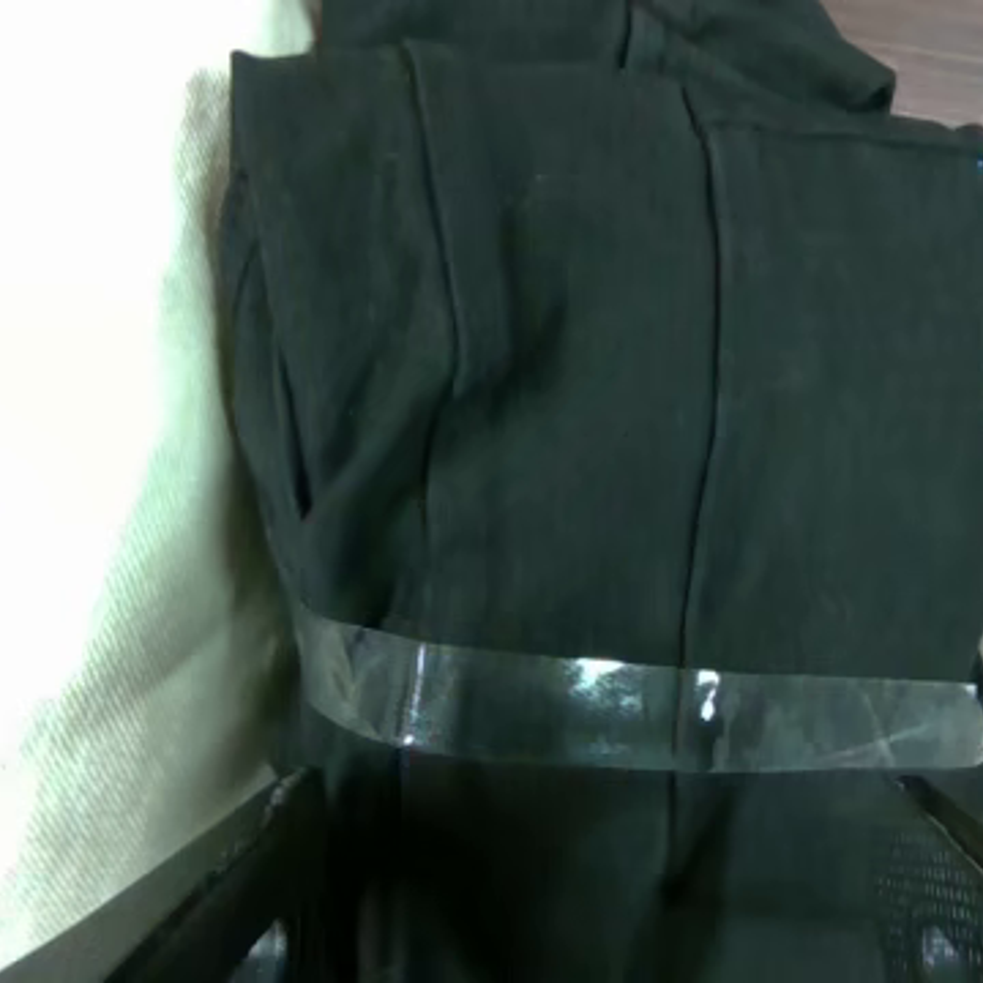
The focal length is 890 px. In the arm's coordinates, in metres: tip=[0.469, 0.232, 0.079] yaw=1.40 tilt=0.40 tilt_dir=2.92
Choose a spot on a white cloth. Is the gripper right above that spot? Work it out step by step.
White cloth: pixel (17, 678)
Spot straight below the gripper: (617, 804)
Error right in the picture ≈ -0.074 m
Error up in the picture ≈ 0.011 m
Picture right, in the arm's axes = (cos(yaw), sin(yaw)) = (cos(1.40), sin(1.40)) = (0.170, 0.985)
Picture up, in the arm's axes = (-sin(yaw), cos(yaw)) = (-0.985, 0.170)
Move = error right × picture right + error up × picture up = -0.074 × (0.170, 0.985) + 0.011 × (-0.985, 0.170) = (-0.023, -0.071) m
Target = tip + move = (0.469, 0.232) + (-0.023, -0.071) = (0.446, 0.161) m
Length of the move = √((-0.023)² + (-0.071)²) = 0.075 m
Lined up (within 0.02 m)? 0.075 ≥ 0.02, so no
